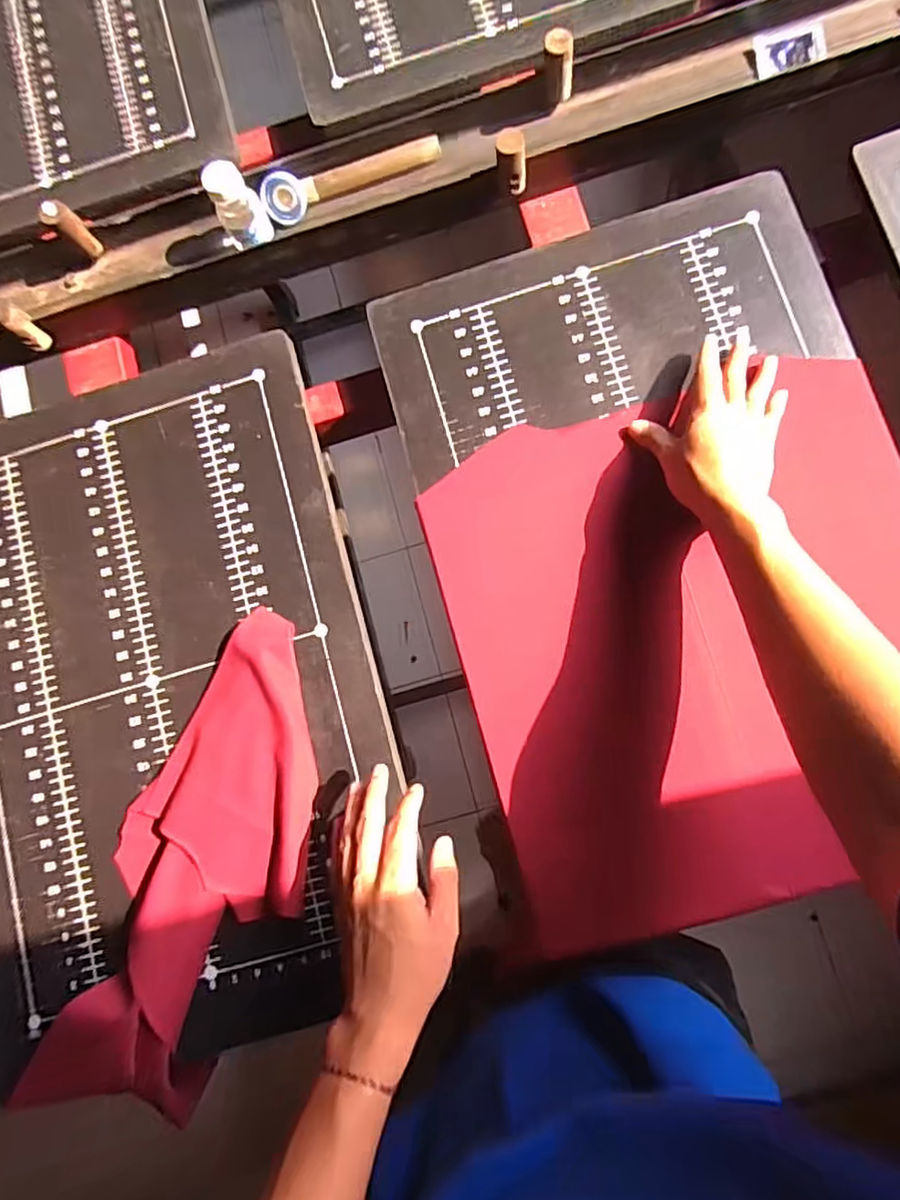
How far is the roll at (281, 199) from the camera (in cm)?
57.3
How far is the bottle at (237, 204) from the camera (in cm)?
55.8
